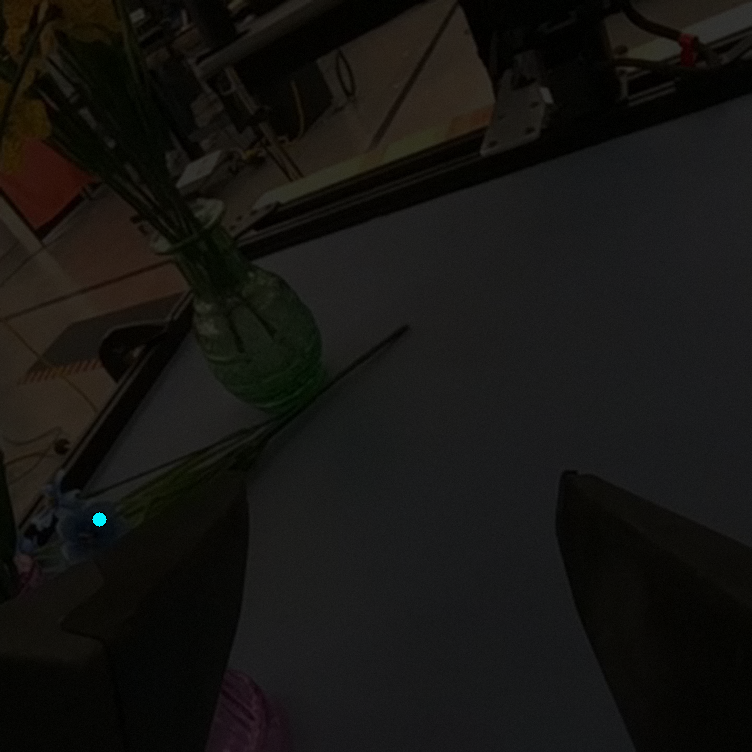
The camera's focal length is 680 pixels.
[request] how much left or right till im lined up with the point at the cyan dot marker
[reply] left 13.8 centimetres
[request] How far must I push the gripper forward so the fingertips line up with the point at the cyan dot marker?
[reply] ~20.9 centimetres
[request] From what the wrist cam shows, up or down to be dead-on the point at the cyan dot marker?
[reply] down
